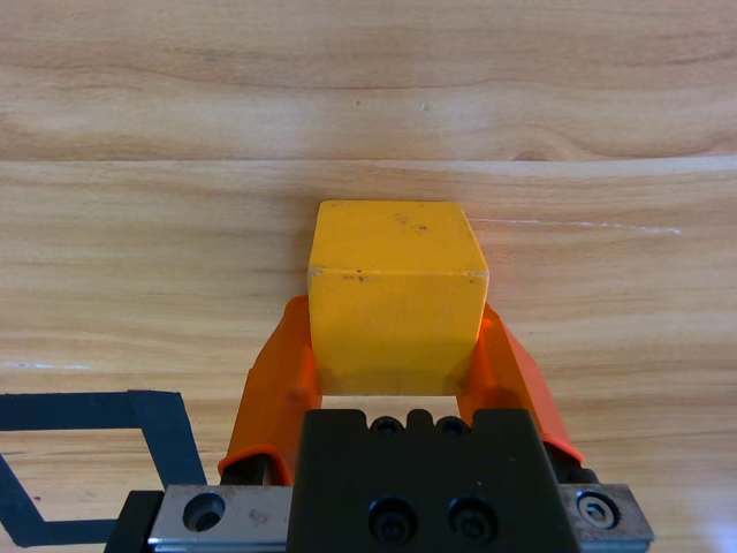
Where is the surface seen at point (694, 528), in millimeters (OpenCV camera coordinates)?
(165, 122, 226)

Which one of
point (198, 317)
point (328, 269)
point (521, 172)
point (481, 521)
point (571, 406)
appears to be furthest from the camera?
point (571, 406)

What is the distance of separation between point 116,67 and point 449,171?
8.9 cm

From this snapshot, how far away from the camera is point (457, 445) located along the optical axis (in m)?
0.076

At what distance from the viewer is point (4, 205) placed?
129 millimetres

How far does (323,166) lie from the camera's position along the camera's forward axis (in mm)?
124

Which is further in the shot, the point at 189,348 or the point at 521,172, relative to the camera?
the point at 189,348

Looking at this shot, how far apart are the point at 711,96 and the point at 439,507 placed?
124 mm

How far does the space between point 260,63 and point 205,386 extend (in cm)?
11.4

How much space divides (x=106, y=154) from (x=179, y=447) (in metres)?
0.121

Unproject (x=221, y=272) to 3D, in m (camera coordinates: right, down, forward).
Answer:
(-0.046, -0.004, 0.142)

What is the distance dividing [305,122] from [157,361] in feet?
0.331

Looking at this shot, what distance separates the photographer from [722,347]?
0.162 meters

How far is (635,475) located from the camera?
7.94 inches

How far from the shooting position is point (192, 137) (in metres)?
0.120

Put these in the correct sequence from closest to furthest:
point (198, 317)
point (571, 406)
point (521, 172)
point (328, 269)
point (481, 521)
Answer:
point (481, 521), point (328, 269), point (521, 172), point (198, 317), point (571, 406)

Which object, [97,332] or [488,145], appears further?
[97,332]

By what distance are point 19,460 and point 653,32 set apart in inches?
10.51

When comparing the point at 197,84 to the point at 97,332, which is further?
the point at 97,332

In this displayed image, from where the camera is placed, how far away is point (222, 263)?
140mm

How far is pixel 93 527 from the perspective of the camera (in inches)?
8.46

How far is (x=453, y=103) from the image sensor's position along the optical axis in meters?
0.116

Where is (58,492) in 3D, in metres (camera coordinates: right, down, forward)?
(-0.139, 0.092, 0.200)
